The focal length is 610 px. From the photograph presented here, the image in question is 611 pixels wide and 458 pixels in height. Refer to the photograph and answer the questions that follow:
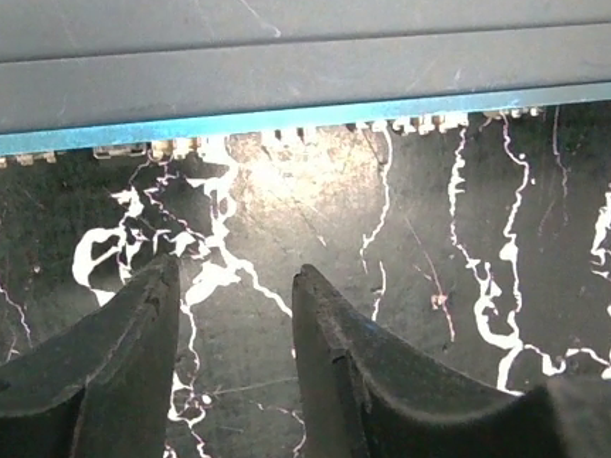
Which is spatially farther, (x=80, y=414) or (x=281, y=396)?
(x=281, y=396)

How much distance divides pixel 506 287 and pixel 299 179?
3.77 inches

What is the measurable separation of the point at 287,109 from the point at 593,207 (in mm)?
148

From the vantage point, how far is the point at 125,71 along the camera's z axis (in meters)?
0.134

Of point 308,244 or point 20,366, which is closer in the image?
point 20,366

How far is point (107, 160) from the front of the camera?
18.1 centimetres

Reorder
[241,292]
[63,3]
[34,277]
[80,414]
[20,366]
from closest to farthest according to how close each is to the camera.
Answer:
[80,414] < [20,366] < [63,3] < [34,277] < [241,292]

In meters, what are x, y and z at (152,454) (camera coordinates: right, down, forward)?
(-0.027, 0.040, 0.108)

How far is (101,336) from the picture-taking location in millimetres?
94

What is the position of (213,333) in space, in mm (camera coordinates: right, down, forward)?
(-32, 36, 211)

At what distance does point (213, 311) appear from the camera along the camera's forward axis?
8.21 inches

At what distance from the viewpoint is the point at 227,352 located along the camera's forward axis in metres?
0.216

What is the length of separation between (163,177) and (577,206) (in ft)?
0.508

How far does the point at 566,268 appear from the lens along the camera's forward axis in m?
0.248

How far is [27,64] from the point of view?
0.417 ft

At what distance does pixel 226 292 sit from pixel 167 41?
9.7cm

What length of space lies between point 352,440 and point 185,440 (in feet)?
0.548

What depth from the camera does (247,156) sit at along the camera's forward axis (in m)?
0.194

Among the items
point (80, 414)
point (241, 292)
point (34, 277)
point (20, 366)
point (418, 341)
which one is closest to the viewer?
point (80, 414)

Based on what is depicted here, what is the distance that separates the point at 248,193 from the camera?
0.652 ft

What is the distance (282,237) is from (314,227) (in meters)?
0.011

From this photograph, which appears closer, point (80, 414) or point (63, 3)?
point (80, 414)

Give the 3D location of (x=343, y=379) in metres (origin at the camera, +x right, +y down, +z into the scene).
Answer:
(0.005, 0.020, 0.082)
